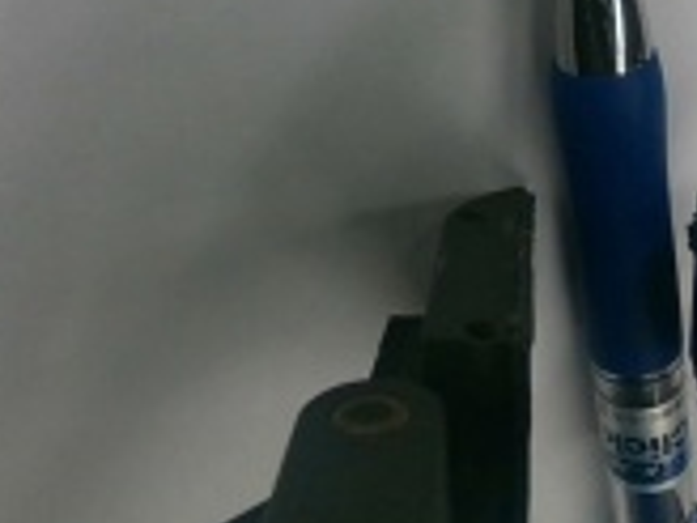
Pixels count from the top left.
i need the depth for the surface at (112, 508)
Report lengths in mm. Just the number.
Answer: 120
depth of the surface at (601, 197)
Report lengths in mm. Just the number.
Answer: 87
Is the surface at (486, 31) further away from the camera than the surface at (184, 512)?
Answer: No
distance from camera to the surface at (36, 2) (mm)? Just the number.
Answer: 87
